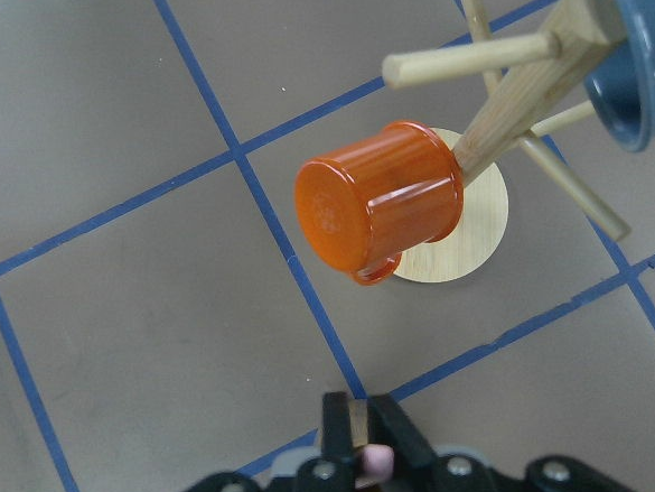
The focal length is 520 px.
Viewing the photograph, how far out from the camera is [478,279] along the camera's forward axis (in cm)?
42.8

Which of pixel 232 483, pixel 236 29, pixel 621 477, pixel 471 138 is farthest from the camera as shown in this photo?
pixel 236 29

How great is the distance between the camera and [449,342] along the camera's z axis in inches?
16.65

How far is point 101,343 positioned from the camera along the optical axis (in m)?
0.429

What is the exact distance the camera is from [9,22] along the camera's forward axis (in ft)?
1.533

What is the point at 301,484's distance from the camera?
10.9cm

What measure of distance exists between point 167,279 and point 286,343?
0.113 metres

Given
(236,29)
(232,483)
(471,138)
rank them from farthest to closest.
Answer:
(236,29) > (471,138) > (232,483)

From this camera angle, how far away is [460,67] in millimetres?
139

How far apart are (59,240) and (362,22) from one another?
0.323 metres

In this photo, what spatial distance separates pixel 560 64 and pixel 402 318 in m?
0.289

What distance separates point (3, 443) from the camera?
0.421 m

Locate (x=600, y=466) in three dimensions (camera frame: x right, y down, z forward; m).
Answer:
(0.213, 0.172, 0.408)

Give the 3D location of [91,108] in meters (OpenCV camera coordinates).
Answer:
(-0.208, -0.121, 0.455)

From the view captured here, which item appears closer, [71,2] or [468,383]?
[468,383]

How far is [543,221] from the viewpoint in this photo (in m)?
0.433

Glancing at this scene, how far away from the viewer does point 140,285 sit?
0.434 meters

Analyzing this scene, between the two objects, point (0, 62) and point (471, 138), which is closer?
point (471, 138)

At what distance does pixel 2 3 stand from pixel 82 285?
0.899ft

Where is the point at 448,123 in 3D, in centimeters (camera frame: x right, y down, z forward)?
(10.4, -10.5, 44.5)

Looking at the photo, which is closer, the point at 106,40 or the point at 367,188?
the point at 367,188

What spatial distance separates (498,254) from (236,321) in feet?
0.730

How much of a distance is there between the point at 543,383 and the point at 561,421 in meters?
0.032
